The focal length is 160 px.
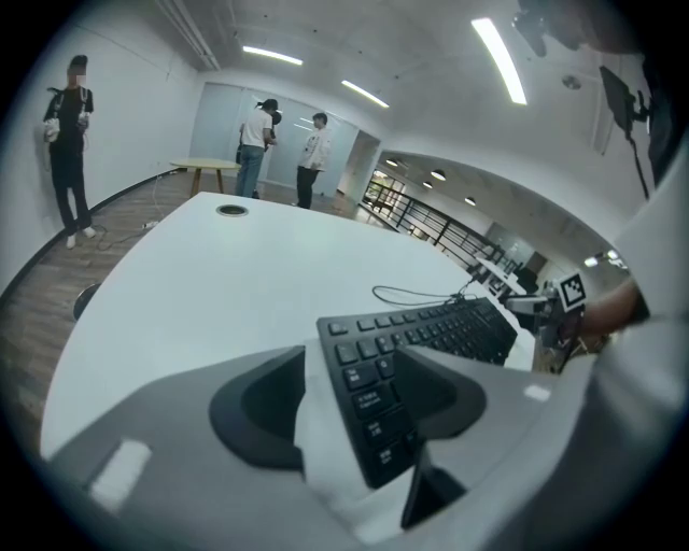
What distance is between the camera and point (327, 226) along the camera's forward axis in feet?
1.20

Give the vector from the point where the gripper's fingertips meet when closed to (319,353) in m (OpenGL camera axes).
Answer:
(-0.029, -0.015, -0.017)

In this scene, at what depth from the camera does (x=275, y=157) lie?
11.092 ft

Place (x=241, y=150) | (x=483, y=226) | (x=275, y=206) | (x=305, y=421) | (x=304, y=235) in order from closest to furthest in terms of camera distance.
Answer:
(x=305, y=421), (x=304, y=235), (x=275, y=206), (x=241, y=150), (x=483, y=226)

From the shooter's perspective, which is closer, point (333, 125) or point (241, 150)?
point (241, 150)

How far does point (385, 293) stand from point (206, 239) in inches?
10.35

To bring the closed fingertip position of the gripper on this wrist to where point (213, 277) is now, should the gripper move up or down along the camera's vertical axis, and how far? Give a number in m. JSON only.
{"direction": "up", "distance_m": 0.048}

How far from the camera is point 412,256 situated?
430mm

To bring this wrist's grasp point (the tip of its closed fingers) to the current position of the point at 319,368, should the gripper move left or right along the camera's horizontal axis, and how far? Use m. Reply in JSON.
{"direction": "left", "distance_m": 0.028}

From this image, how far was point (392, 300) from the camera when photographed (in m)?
0.23

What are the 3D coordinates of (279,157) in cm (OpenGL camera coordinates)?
(-163.5, 286.0, -343.1)

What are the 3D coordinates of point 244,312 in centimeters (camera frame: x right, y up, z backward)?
(-8.8, -3.6, -12.9)

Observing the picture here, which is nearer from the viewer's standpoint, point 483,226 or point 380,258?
point 380,258

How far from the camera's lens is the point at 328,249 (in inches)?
11.03

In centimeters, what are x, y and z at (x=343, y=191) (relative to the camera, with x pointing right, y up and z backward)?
(-3.7, 311.6, -589.7)

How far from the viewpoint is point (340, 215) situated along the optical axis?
10.851 feet

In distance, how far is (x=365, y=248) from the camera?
0.34m

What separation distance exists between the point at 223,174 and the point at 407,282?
188.13 inches

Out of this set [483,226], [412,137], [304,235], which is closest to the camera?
[304,235]

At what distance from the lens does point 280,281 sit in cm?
17.6

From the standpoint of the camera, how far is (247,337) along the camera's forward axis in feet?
0.37

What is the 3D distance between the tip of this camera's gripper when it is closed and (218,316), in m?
0.12

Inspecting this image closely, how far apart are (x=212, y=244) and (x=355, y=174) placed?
5.84 m

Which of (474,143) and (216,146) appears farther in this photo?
(216,146)

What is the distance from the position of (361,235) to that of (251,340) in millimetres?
346

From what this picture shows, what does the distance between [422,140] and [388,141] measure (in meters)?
1.30

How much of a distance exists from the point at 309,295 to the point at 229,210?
24.4 centimetres
